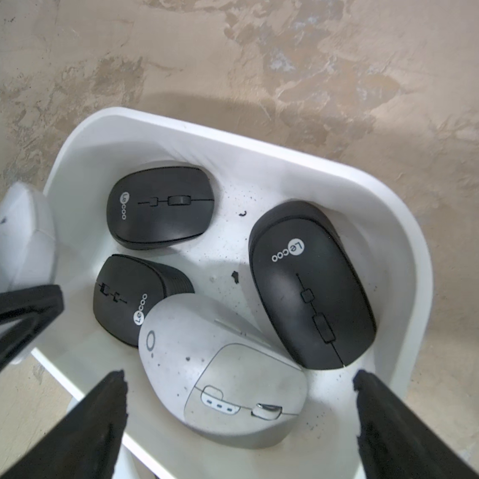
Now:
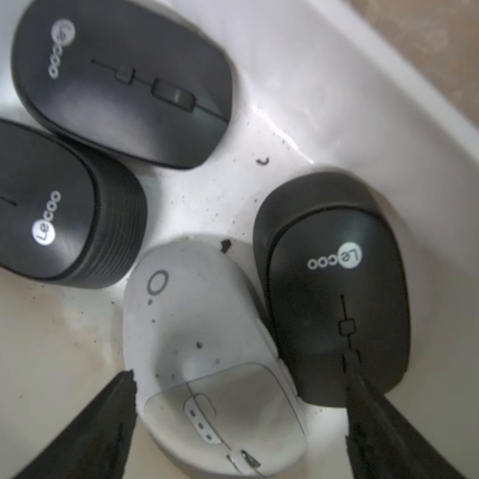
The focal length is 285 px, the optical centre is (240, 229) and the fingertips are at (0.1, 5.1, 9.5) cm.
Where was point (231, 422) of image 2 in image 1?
[236, 390]
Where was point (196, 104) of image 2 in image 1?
[192, 199]
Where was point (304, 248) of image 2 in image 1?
[267, 251]
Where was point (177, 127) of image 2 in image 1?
[186, 215]
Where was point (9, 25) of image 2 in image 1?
[105, 206]
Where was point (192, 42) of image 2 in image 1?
[182, 171]
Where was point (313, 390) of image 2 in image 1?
[306, 354]
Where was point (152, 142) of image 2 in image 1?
[177, 228]
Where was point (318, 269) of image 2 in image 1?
[278, 260]
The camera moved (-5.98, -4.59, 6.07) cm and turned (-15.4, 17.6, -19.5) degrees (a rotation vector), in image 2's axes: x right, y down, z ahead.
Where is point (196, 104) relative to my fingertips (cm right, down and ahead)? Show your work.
In image 1: (192, 199)
Lens distortion: small
Corrected for the turn = (192, 199) rotated by (15.4, -17.6, 19.5) degrees = (118, 76)
Shift in x = 118 - 196 = -78 px
Pixels from centre = 118 - 240 = -122 px
Depth = (focal length * move right - pixels from centre * move ahead) / shift = (285 * (-5.98) - (-122) * 6.07) / (-78) = (-1704.3 - (-740.54)) / (-78) = -963.76 / (-78) = 12.4 cm
Right of the camera: about -1.9 cm
Down from the camera: about -5.0 cm
From the fingertips = (right, down, depth) - fingertips = (-1.9, -5.0, 12.4) - (0.1, 5.1, 9.5) = (-2.0, -10.1, 2.9) cm
Between the fingers? no
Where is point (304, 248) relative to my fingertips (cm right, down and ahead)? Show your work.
In image 1: (267, 251)
Lens distortion: small
Corrected for the turn = (267, 251) rotated by (15.4, -17.6, 19.5) degrees = (184, 167)
Shift in x = 184 - 304 = -120 px
Pixels from centre = 184 - 240 = -56 px
Depth = (focal length * move right - pixels from centre * move ahead) / shift = (285 * (-5.98) - (-56) * 6.07) / (-120) = (-1704.3 - (-339.92)) / (-120) = -1364.38 / (-120) = 11.4 cm
Right of the camera = (x - centre x) * depth / focal length = (304 - 240) * 11.4 / 285 = 2.6 cm
Down from the camera = (y - centre y) * depth / focal length = (248 - 229) * 11.4 / 285 = 0.8 cm
From the fingertips = (right, down, depth) - fingertips = (2.6, 0.8, 11.4) - (0.1, 5.1, 9.5) = (2.5, -4.3, 1.9) cm
Between the fingers? no
